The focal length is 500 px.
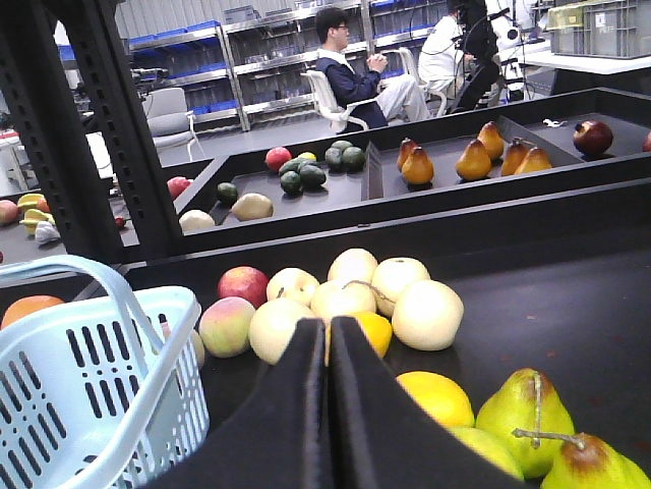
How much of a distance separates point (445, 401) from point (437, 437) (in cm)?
39.3

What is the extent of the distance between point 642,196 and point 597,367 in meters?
0.38

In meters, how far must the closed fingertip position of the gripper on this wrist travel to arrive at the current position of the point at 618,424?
0.44

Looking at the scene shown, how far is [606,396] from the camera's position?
476mm

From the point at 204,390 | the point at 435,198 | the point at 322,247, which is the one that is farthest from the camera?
the point at 435,198

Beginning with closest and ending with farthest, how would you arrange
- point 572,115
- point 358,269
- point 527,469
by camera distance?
point 527,469, point 358,269, point 572,115

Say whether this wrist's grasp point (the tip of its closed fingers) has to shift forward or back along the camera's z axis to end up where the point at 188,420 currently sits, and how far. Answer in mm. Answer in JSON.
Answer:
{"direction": "forward", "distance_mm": 351}

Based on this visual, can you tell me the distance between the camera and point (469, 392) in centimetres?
51.5

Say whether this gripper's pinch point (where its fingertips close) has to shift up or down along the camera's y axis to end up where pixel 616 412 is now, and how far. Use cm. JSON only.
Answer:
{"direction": "down", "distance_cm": 13.4}

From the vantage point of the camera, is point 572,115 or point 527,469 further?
point 572,115

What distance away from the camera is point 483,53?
2.32 m

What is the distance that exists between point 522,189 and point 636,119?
65.6 centimetres

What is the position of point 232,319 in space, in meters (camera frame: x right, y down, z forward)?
(-0.118, 0.115, 0.647)

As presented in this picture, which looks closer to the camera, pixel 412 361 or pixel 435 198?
pixel 412 361

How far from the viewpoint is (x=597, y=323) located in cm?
58.2

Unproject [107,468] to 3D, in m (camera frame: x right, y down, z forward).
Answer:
(-0.128, 0.141, 0.301)

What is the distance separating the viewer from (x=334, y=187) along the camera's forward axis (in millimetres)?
1298

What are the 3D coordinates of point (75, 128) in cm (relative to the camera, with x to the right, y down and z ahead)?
(-42.1, -17.1, 85.8)

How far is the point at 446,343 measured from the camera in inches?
22.53

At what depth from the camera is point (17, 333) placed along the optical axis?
50.8 cm

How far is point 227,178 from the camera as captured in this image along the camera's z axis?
4.956ft

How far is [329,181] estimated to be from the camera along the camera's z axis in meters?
1.36

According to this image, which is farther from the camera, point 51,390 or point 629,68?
point 629,68

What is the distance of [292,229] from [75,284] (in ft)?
1.26

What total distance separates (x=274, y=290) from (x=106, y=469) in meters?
0.40

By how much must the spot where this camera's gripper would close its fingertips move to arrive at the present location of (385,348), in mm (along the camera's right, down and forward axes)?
(70, 107, 458)

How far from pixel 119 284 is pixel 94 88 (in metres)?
0.52
